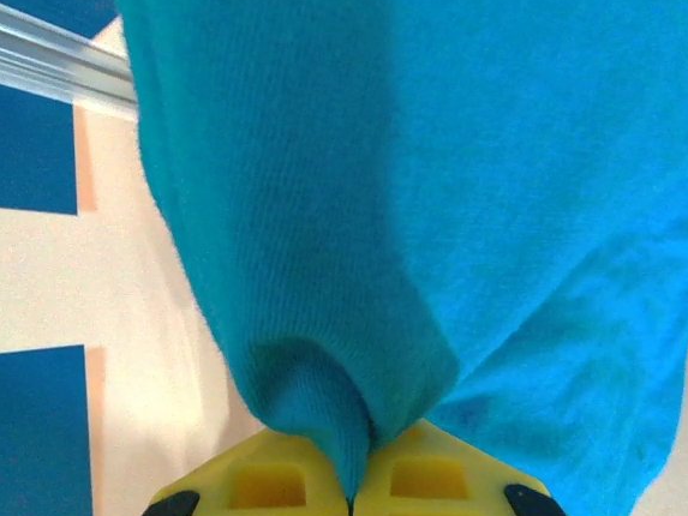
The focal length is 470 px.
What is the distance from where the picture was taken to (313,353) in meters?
0.063

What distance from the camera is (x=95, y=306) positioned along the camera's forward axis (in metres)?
0.390

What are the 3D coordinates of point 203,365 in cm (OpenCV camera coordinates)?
(-13.8, 10.6, 46.4)

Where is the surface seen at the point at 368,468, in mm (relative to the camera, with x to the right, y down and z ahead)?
(3, 30, 68)

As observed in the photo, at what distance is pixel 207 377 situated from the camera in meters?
0.465

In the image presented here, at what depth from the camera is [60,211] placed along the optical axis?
383mm

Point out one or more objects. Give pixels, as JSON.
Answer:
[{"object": "teal-blue t-shirt", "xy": [441, 155]}]

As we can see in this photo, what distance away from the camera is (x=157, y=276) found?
441mm

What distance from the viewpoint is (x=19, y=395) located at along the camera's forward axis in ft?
1.098

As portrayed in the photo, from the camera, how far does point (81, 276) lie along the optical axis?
15.17 inches

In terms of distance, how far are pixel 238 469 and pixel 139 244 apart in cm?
40.6

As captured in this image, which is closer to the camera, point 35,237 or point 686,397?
point 686,397

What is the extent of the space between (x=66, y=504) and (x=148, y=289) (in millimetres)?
178

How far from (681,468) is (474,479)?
10.05 inches

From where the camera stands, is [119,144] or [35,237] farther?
[119,144]

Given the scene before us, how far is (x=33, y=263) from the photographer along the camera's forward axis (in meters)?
0.358

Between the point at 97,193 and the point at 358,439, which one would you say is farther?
the point at 97,193
